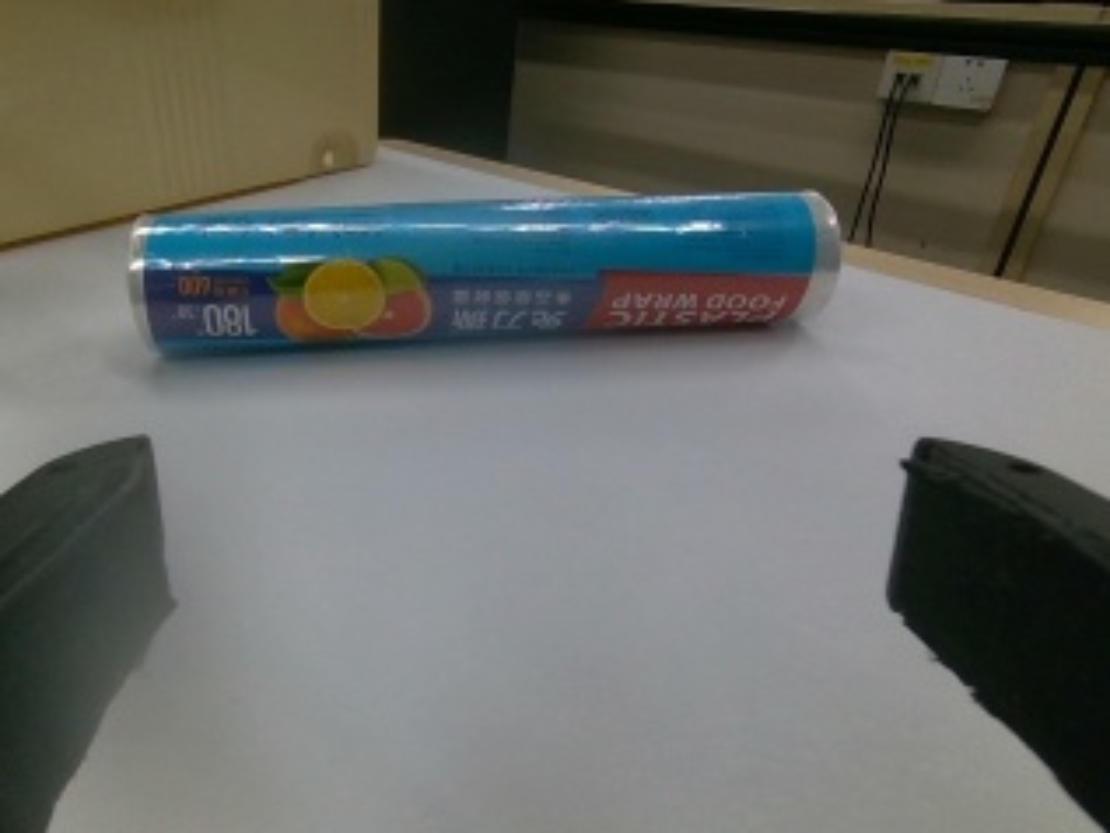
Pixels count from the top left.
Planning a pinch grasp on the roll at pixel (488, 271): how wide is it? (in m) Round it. 0.06 m
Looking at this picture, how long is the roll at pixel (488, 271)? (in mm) 301 mm
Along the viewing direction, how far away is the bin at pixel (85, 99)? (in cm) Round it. 43 cm
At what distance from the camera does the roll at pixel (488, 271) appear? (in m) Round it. 0.32 m
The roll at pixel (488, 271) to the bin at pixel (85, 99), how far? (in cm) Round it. 28 cm
